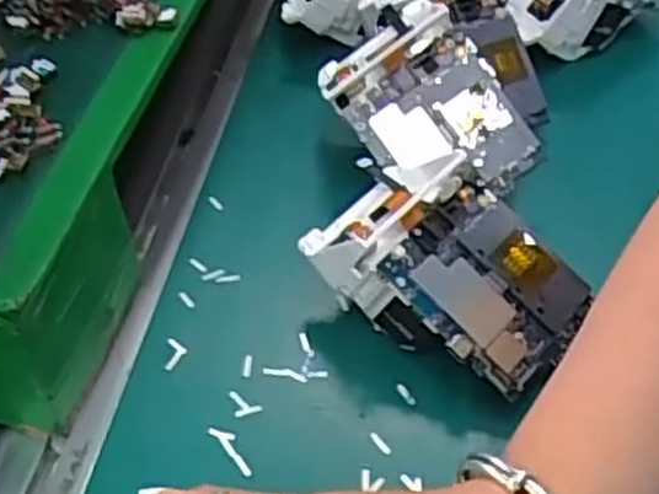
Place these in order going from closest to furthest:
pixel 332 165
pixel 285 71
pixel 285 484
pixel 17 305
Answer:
pixel 17 305, pixel 285 484, pixel 332 165, pixel 285 71

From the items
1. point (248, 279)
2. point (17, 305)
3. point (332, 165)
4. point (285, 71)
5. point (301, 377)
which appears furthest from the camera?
point (285, 71)

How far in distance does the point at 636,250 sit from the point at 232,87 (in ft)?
0.973

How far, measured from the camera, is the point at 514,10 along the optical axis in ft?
1.702

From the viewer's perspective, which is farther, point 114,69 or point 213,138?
point 213,138

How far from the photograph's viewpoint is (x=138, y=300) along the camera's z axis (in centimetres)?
43.2

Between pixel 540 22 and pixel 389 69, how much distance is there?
0.362ft

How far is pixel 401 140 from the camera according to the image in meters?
0.461

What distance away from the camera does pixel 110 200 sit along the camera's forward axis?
392 millimetres

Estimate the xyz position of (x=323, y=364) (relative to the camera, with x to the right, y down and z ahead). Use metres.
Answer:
(-0.002, 0.052, 0.403)

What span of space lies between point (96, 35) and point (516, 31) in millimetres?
230

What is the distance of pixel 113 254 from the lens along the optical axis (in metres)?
0.404

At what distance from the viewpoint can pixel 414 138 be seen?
1.508ft

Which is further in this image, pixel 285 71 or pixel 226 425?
pixel 285 71

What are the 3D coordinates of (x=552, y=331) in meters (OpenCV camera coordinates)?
(0.094, 0.036, 0.387)

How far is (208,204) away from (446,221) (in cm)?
14.5

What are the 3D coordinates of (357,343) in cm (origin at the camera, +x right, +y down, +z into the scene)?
(1.2, 4.3, 41.0)

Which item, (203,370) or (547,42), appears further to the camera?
(547,42)

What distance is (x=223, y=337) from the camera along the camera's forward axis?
41.8 centimetres

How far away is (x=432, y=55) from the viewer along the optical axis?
1.494 ft

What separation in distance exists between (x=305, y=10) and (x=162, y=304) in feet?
0.703

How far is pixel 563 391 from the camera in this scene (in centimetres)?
28.3

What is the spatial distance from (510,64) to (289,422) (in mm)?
238
